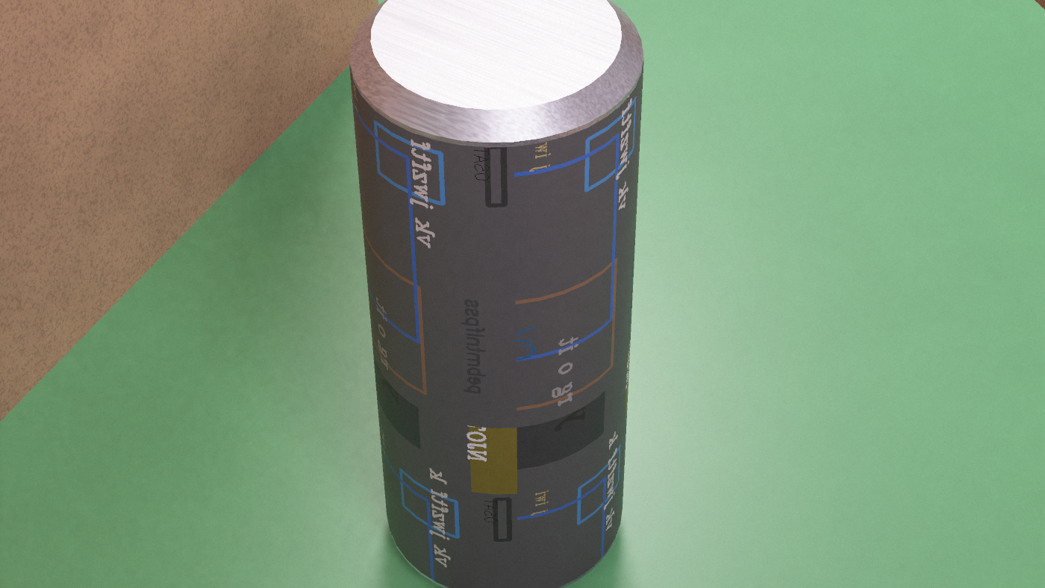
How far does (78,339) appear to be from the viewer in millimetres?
474

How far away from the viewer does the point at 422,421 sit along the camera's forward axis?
378 millimetres

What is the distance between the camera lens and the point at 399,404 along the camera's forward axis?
38.1 cm

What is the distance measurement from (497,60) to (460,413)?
7.5 centimetres

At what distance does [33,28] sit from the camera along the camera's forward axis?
0.42 m

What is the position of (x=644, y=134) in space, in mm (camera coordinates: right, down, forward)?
(34, -45, 533)

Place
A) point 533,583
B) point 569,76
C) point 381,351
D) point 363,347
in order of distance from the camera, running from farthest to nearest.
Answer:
1. point 363,347
2. point 533,583
3. point 381,351
4. point 569,76

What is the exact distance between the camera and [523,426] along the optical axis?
372 mm

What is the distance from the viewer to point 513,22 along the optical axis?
34.2 centimetres

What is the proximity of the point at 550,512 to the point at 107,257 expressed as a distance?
14.7cm

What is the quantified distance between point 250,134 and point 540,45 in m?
0.20

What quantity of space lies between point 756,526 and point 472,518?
0.07 m

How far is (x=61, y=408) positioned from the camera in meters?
0.46

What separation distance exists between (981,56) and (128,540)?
0.29 metres

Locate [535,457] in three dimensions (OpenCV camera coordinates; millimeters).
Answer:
(3, 33, 379)

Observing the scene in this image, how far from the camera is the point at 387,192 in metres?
0.34

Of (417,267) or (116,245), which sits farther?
(116,245)

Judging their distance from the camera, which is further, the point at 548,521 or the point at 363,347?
the point at 363,347

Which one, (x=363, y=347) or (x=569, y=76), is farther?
(x=363, y=347)

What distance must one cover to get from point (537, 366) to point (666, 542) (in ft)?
0.27

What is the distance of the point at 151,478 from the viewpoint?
441mm

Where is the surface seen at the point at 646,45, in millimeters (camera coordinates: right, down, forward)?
(37, -74, 564)

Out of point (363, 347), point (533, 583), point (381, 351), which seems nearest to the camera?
point (381, 351)
